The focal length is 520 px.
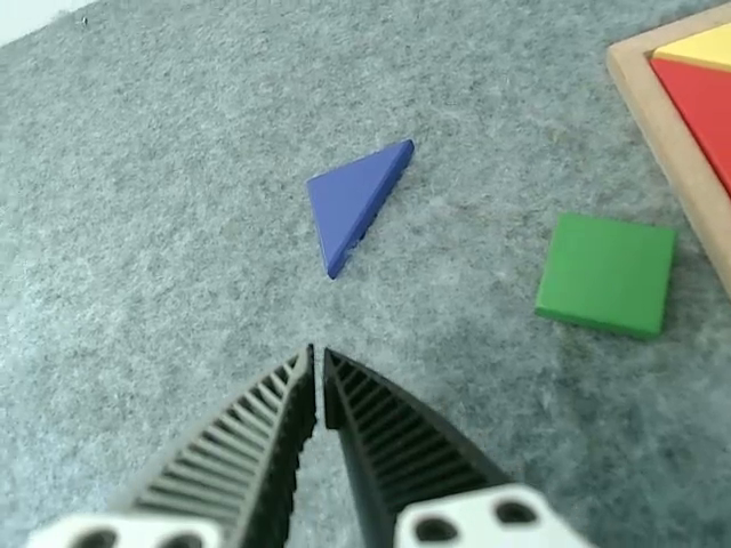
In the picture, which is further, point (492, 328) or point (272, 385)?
point (492, 328)

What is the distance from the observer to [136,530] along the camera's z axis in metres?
0.07

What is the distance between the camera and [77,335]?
222 millimetres

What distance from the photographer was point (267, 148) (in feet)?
0.78

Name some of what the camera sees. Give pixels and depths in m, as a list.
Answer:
- dark blue triangle [356, 203]: 0.202 m
- green square [607, 275]: 0.157 m

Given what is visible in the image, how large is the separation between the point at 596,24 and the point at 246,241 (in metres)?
0.17

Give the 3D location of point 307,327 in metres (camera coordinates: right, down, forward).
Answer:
(-0.018, 0.020, 0.192)

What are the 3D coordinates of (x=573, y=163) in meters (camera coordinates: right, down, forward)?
(0.078, -0.039, 0.187)

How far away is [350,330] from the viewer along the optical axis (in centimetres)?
18.5

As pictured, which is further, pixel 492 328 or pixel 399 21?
pixel 399 21

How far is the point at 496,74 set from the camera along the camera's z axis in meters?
0.21

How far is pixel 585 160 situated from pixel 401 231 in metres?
0.07

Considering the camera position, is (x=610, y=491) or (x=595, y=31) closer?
(x=610, y=491)

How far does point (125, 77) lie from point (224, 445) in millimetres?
261

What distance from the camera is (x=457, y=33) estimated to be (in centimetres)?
23.3

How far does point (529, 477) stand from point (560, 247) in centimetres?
7.0

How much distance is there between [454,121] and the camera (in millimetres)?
210

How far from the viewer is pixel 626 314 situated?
0.498 ft
